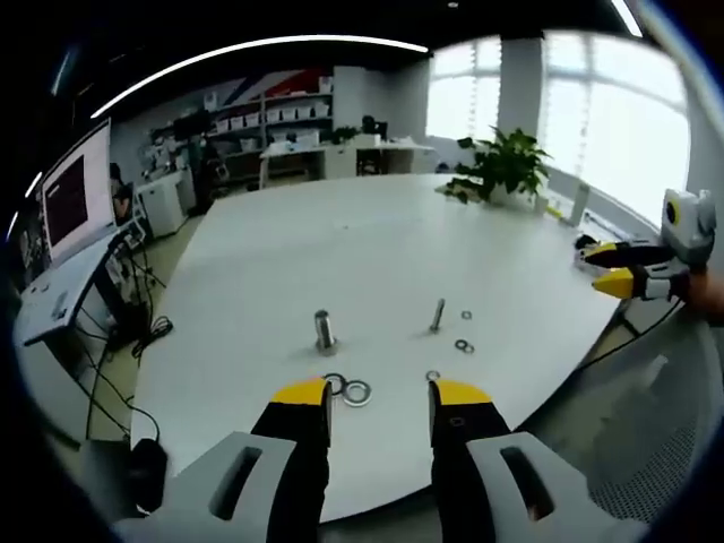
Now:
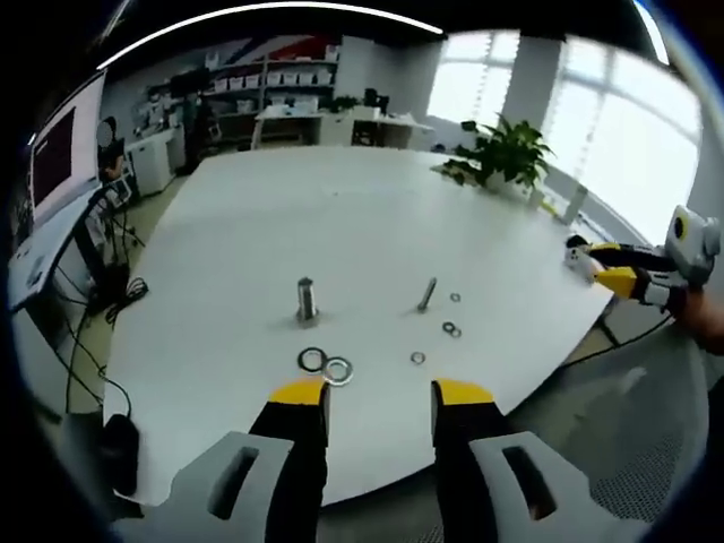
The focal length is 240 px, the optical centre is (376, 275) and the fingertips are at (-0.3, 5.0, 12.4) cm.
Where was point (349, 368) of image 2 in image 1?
[367, 390]
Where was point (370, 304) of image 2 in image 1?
[384, 330]
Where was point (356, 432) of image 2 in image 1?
[371, 448]
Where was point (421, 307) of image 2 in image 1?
[433, 327]
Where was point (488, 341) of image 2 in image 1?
[500, 354]
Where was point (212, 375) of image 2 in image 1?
[237, 402]
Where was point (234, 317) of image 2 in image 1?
[256, 350]
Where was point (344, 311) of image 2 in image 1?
[361, 339]
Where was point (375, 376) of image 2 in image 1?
[391, 396]
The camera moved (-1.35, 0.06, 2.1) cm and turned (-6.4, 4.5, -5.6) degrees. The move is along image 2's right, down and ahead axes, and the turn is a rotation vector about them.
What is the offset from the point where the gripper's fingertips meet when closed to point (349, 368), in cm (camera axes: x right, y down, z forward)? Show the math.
Match in image 1: (367, 390)
Lens distortion: too large to triangulate
Depth by eye ≈ 26.2 cm
Right of the camera ≈ -3.2 cm
Down from the camera ≈ 10.7 cm
Offset = (right, down, depth) − fingertips = (-3.2, 10.7, 26.2) − (-0.3, 5.0, 12.4) = (-2.9, 5.7, 13.8) cm
Between the fingers? no
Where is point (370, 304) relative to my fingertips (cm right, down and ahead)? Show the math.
Match in image 1: (384, 330)
Lens distortion: small
Without the rotation = (384, 330) rotated by (6.4, -4.5, 5.6) degrees = (361, 302)
Parallax in x = 361 − 370 = -9 px, too small to triangulate
Depth by eye ≈ 33.8 cm
Right of the camera = (x − centre x) × depth ÷ focal length = (370 − 376) × 33.8 ÷ 240 = -0.8 cm
Down from the camera = (y − centre y) × depth ÷ focal length = (304 − 275) × 33.8 ÷ 240 = 4.1 cm
Offset = (right, down, depth) − fingertips = (-0.8, 4.1, 33.8) − (-0.3, 5.0, 12.4) = (-0.5, -0.9, 21.4) cm
Between the fingers? no
